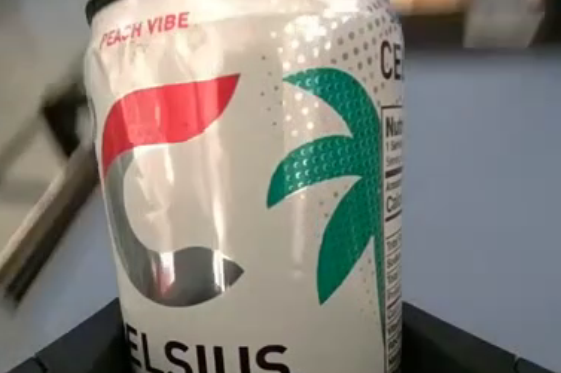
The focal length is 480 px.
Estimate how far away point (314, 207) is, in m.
0.07
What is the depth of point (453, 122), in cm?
40.0
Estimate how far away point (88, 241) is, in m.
0.39
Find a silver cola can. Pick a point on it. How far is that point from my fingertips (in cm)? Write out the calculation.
Where the fingertips would meet: at (260, 319), depth ≈ 11.0 cm
Silver cola can: at (246, 54), depth ≈ 6.6 cm
Forward = object depth − fingertip depth = 6.6 − 11.0 = -4.4 cm
Right of the fingertips ≈ -0.6 cm
Down from the fingertips ≈ -4.4 cm
Straight-line distance = √(forward² + right² + down²) = √((-4.4)² + (-0.6)² + (-4.4)²) = 6.3 cm
